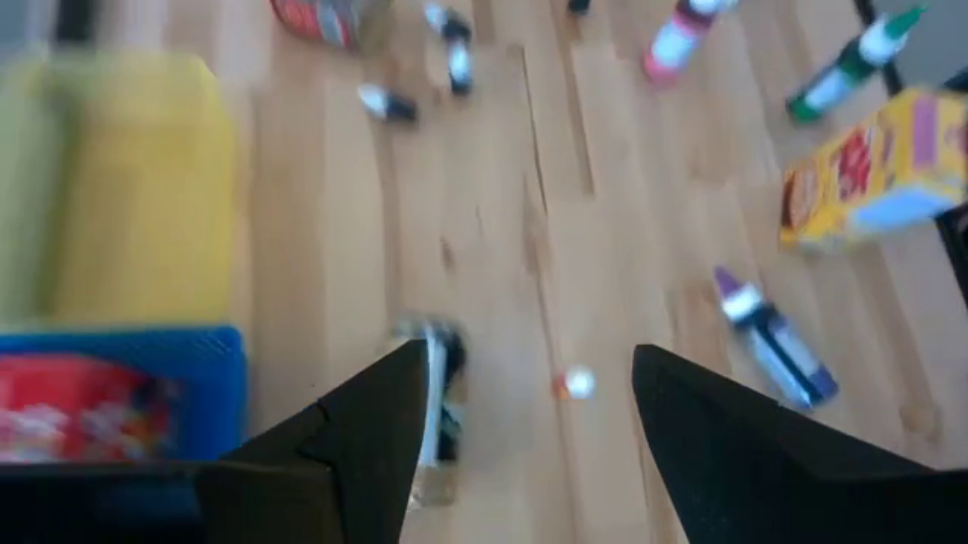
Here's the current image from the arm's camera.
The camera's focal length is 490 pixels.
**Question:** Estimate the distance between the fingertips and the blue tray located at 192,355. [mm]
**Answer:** Approximately 297 mm.

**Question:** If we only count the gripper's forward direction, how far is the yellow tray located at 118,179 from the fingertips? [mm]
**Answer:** Approximately 273 mm.

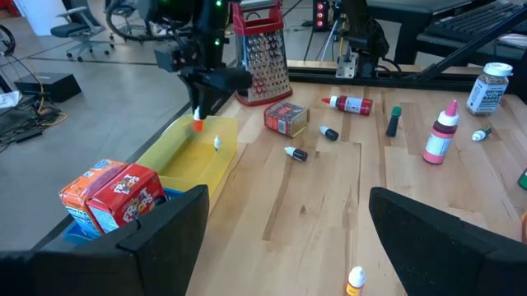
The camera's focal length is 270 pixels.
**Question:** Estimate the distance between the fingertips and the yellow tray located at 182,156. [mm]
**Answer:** Approximately 412 mm.

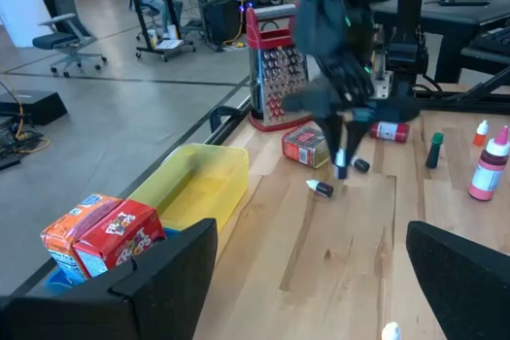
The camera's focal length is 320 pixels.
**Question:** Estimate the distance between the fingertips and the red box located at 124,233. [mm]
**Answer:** Approximately 259 mm.

